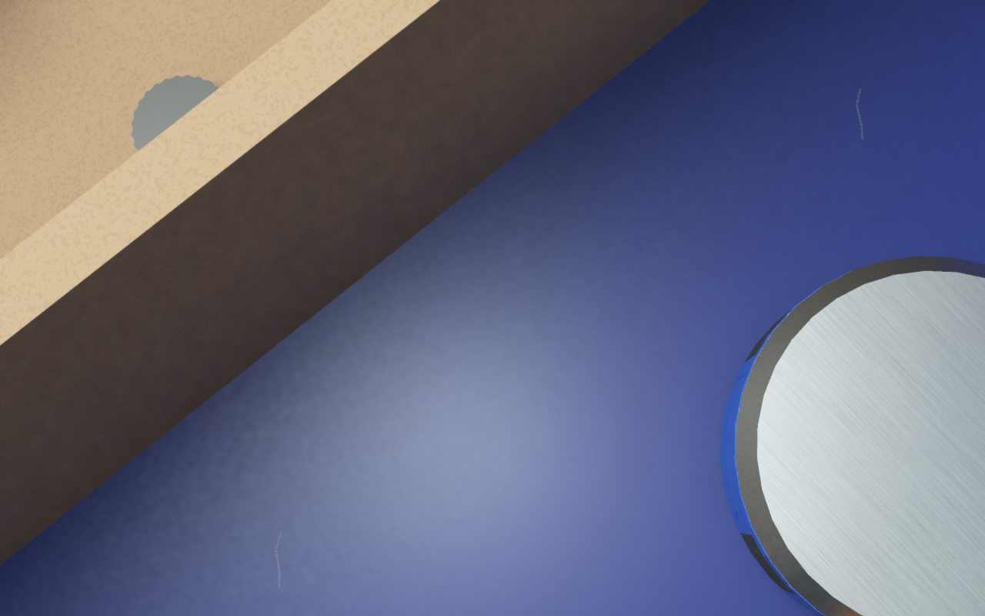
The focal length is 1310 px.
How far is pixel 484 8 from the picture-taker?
8.86 inches

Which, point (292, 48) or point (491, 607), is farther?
point (491, 607)

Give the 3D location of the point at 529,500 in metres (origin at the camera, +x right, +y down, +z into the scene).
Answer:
(0.009, 0.046, 0.315)

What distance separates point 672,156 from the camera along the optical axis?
0.325 metres

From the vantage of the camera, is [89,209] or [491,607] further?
[491,607]

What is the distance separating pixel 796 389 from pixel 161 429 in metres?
0.149

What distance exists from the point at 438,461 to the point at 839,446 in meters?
0.095

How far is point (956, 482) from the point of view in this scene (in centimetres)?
27.7

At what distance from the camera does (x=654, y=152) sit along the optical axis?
32.6cm

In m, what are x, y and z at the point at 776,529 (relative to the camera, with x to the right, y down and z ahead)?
(0.060, 0.047, 0.277)

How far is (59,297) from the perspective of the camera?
205 millimetres

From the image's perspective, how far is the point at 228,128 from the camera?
207 millimetres

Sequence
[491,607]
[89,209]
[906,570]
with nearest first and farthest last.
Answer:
[89,209]
[906,570]
[491,607]

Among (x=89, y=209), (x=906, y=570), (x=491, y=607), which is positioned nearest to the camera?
(x=89, y=209)

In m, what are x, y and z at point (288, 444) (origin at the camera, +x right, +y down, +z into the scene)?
(-0.050, 0.033, 0.320)

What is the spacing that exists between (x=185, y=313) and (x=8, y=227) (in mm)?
100

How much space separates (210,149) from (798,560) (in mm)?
150

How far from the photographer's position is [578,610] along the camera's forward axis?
1.020 ft

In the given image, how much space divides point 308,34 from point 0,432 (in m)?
0.094

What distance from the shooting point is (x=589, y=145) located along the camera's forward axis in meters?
0.327

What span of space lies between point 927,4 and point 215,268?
0.635 ft

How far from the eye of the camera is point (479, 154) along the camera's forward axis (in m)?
0.303
